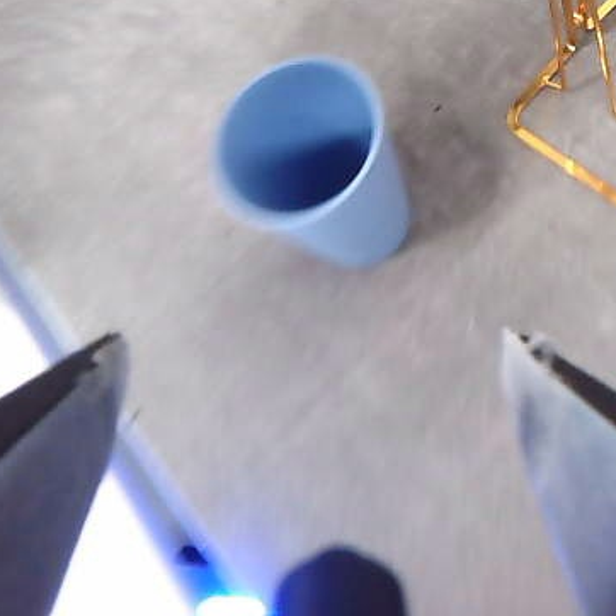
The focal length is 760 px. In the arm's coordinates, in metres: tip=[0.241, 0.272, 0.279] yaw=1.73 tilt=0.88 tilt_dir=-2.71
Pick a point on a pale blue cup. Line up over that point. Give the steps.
Pale blue cup: at (307, 164)
Where the gripper would land: (495, 503)
Error right in the image ≈ -0.083 m
Error up in the image ≈ 0.172 m
Image right, in the arm's axes = (cos(yaw), sin(yaw)) = (cos(1.73), sin(1.73)) = (-0.159, 0.987)
Image up, in the arm's axes = (-sin(yaw), cos(yaw)) = (-0.987, -0.159)
Move = error right × image right + error up × image up = -0.083 × (-0.159, 0.987) + 0.172 × (-0.987, -0.159) = (-0.157, -0.109) m
Target = tip + move = (0.241, 0.272) + (-0.157, -0.109) = (0.084, 0.163) m
Length of the move = √((-0.157)² + (-0.109)²) = 0.191 m
Lined up before moving (within 0.02 m)? 0.191 ≥ 0.02, so no
